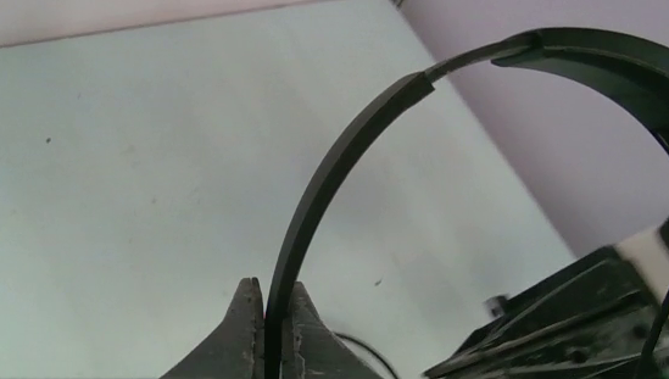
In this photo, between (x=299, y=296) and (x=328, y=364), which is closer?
(x=328, y=364)

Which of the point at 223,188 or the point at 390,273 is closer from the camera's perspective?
the point at 223,188

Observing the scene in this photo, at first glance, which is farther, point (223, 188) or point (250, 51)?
point (250, 51)

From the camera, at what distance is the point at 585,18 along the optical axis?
31.91 inches

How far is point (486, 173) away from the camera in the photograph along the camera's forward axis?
2.875 feet

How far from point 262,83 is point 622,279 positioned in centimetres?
55.9

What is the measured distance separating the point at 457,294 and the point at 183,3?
54.8cm

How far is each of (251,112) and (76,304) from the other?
34.4 cm

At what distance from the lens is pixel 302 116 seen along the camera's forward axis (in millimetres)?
756

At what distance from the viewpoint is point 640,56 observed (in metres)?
0.121

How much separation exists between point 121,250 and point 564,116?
700 millimetres

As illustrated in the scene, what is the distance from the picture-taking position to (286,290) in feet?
0.385

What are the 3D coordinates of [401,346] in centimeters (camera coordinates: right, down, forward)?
(8.1, 19.4, 64.3)

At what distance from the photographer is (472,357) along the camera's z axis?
0.302 meters

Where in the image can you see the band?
(338, 151)

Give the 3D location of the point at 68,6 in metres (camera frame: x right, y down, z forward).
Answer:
(-0.319, -0.219, 0.613)

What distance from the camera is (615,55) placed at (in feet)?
0.396

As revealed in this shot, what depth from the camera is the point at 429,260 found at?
28.81 inches
